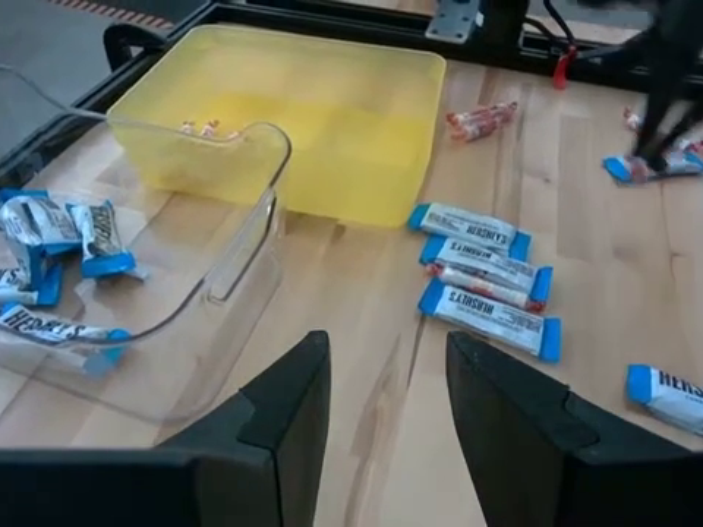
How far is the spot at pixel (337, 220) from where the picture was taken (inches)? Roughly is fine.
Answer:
about 15 inches
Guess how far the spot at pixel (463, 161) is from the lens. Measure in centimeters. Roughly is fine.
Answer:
about 45 centimeters
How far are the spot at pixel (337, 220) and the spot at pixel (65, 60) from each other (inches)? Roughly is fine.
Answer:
about 106 inches
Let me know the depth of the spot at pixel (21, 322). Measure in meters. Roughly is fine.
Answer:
about 0.30 meters
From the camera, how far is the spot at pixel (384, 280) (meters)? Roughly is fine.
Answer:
about 0.35 meters
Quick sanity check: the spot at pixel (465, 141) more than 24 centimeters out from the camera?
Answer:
yep
